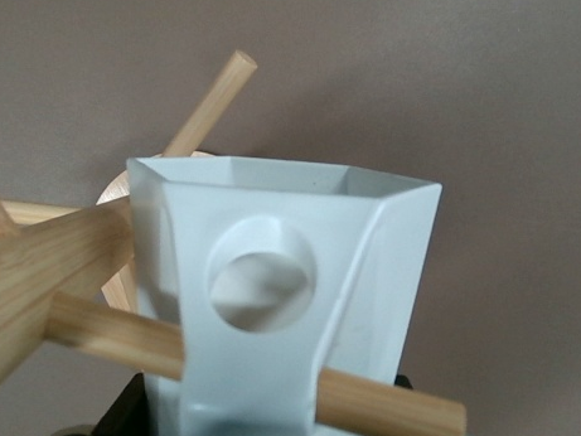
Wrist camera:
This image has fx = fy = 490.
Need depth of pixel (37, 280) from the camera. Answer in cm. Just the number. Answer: 9.2
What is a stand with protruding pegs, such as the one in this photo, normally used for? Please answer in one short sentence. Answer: It is normally used for hanging items such as mugs.
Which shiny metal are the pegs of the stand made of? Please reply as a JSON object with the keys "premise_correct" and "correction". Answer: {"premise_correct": false, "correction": "The pegs appear to be made of light-coloured wood, not metal."}
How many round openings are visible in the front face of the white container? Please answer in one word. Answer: One
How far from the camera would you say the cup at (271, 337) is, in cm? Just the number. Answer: 9.4
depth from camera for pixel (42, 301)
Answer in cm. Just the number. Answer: 9.1
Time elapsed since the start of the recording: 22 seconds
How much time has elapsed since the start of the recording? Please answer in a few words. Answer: 22 seconds
